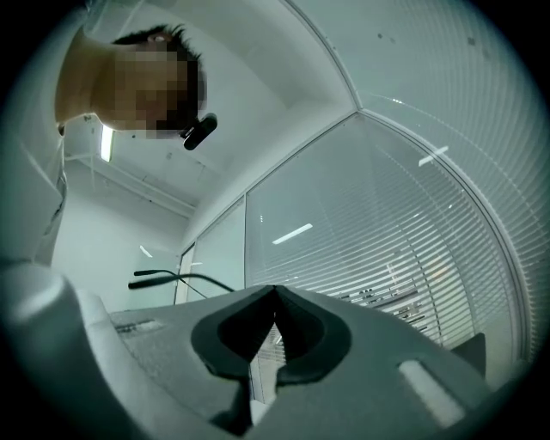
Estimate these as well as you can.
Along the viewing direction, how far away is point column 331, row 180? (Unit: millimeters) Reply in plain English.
Point column 331, row 180 lies at roughly 695 mm from the camera.
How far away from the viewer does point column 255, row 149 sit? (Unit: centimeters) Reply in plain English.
From where the picture was taken, point column 255, row 149 is about 150.3 cm away.
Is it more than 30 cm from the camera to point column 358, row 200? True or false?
True.
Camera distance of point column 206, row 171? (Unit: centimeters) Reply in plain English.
Point column 206, row 171 lies at roughly 193.9 cm from the camera.
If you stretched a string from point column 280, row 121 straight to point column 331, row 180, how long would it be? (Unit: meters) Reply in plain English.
The vector from point column 280, row 121 to point column 331, row 180 has a length of 1.269 m.
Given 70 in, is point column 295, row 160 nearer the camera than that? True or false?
True.
